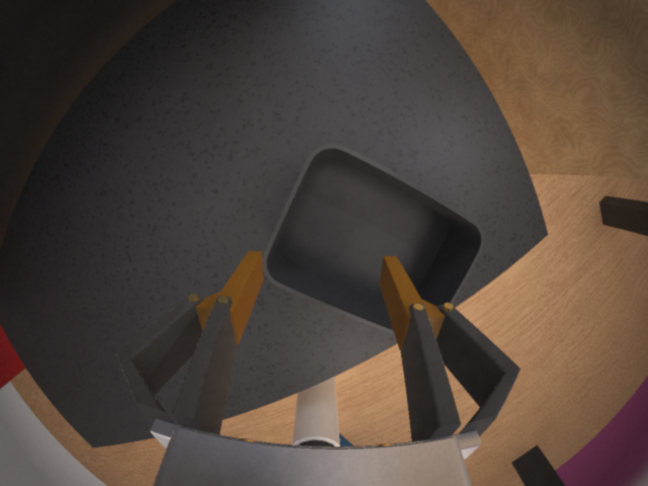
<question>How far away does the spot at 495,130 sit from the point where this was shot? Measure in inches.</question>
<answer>11.6 inches</answer>
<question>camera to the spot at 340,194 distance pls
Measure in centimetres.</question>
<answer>31.2 centimetres</answer>
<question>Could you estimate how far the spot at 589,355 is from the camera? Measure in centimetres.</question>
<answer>117.4 centimetres</answer>
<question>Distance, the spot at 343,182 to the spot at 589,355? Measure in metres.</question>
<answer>2.354 metres</answer>
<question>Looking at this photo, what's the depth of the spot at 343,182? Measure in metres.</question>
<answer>0.309 metres</answer>
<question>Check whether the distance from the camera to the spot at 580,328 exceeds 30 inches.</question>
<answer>Yes</answer>
